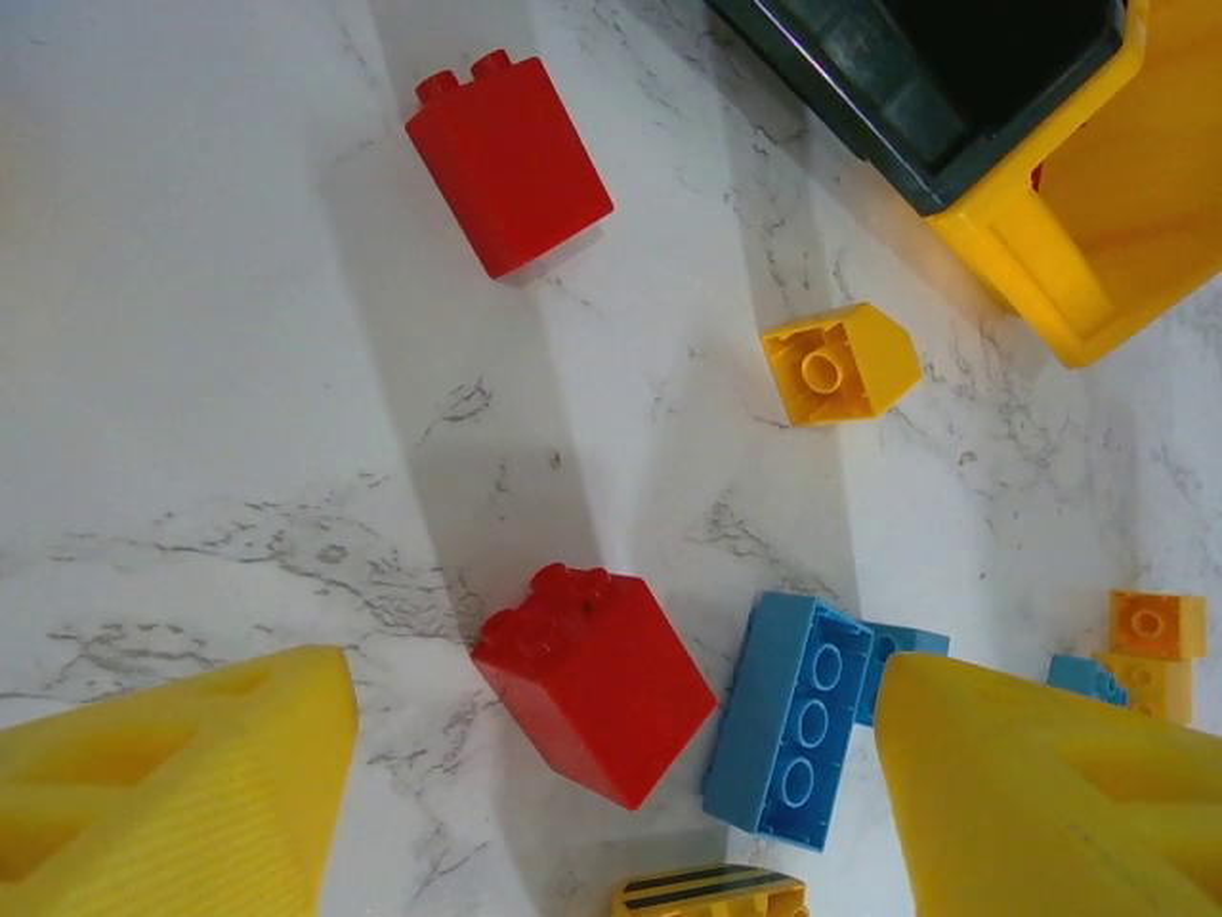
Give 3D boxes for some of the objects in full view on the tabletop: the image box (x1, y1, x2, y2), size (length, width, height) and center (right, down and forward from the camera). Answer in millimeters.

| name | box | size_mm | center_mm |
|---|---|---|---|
| red toy brick | [474, 564, 716, 810] | [43, 33, 31] | [-7, 48, 168] |
| red toy brick | [407, 50, 613, 277] | [42, 32, 16] | [-25, -67, 170] |

